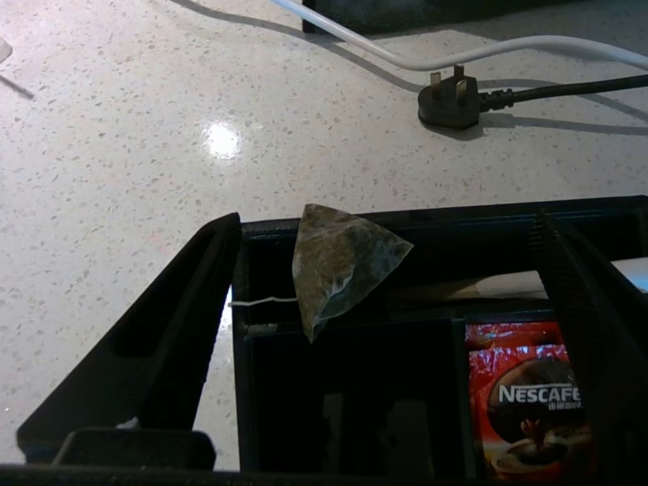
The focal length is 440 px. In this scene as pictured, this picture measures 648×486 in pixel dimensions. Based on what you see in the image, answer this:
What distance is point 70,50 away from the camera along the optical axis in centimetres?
31.0

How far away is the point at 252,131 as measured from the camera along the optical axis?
0.909ft

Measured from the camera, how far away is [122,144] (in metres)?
0.280

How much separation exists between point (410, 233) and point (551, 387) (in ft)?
0.263

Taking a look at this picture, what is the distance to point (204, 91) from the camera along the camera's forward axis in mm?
291

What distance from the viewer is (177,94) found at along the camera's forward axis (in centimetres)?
29.1

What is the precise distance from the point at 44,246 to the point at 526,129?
0.296 m

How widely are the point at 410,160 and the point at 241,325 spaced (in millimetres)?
160

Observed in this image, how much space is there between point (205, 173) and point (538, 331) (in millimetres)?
202

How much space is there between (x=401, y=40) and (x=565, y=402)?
0.242 metres

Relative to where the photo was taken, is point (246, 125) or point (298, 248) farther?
point (246, 125)

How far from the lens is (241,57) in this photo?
30.0cm

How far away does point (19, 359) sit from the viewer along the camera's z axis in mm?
236

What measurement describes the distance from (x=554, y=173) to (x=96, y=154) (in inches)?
11.06

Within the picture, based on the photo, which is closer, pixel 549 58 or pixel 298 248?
pixel 298 248

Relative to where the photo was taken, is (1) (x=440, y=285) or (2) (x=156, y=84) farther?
(2) (x=156, y=84)

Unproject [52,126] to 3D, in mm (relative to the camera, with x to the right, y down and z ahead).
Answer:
(-172, -74, 289)

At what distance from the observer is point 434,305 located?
156 millimetres

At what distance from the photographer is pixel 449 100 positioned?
0.841 ft

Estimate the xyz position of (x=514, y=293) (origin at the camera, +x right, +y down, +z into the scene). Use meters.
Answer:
(0.070, 0.018, 0.155)

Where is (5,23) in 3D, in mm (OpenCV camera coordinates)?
(-225, -156, 325)
